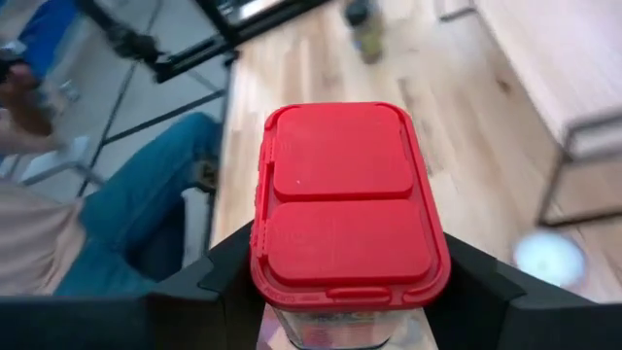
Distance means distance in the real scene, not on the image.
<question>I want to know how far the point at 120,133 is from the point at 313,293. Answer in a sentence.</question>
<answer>I get 2807 millimetres.</answer>
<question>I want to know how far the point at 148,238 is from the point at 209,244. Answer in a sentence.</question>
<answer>I get 440 millimetres.</answer>
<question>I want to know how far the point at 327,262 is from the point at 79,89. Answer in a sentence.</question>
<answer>I get 4056 millimetres.</answer>
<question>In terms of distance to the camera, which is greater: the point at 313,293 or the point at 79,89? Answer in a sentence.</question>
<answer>It would be the point at 79,89.</answer>
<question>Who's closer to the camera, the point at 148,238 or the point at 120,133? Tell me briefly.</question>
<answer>Closer: the point at 148,238</answer>
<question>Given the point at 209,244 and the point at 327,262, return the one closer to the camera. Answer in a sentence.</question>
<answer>That would be the point at 327,262.</answer>
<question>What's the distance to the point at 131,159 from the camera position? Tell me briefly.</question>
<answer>About 903 millimetres from the camera.</answer>
